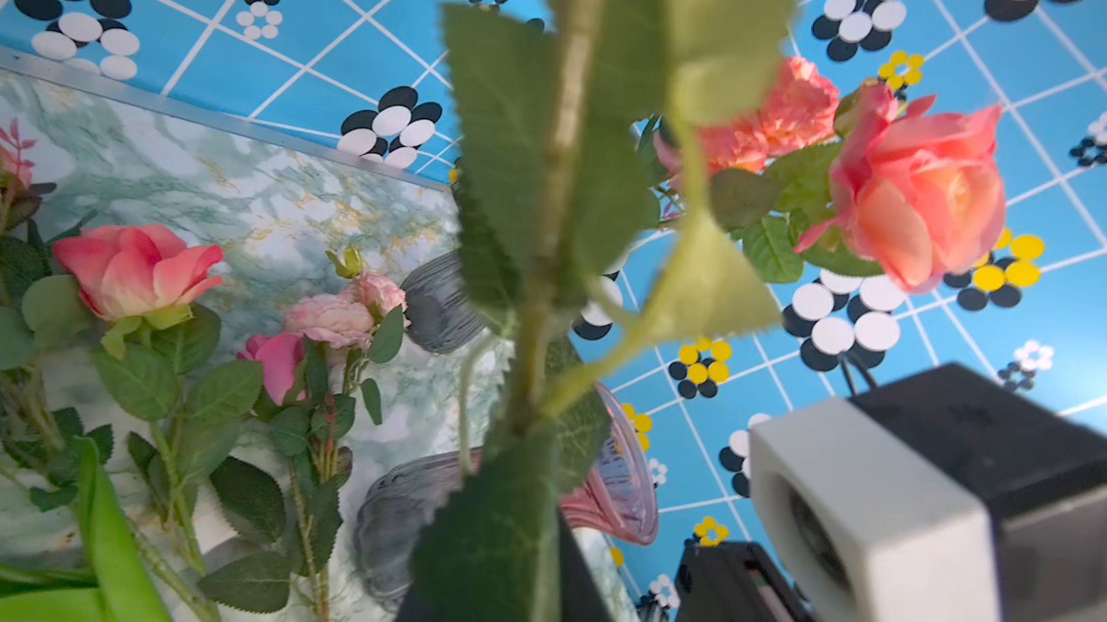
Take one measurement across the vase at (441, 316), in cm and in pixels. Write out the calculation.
Real size ≈ 10.3 cm
Endpoints: (421, 265), (455, 349)
Size in pixels = √((455 - 421)² + (349 - 265)²) = 91 px
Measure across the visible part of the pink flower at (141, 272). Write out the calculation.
Real size ≈ 5.1 cm
Endpoints: (134, 227), (148, 314)
Size in pixels = √((148 - 134)² + (314 - 227)²) = 88 px
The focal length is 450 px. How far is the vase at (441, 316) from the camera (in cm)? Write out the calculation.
Depth = focal length × real size / size in pixels = 450 × 10.3 / 91 = 50.9 cm
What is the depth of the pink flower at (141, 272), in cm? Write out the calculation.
Depth = focal length × real size / size in pixels = 450 × 5.1 / 88 = 26.1 cm
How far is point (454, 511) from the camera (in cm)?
7.2
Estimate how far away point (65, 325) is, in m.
0.259
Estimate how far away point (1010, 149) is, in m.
0.546
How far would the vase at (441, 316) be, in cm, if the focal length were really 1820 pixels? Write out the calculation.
Depth = focal length × real size / size in pixels = 1820 × 10.3 / 91 = 206.0 cm
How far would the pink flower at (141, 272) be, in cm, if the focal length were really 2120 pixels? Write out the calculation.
Depth = focal length × real size / size in pixels = 2120 × 5.1 / 88 = 122.9 cm
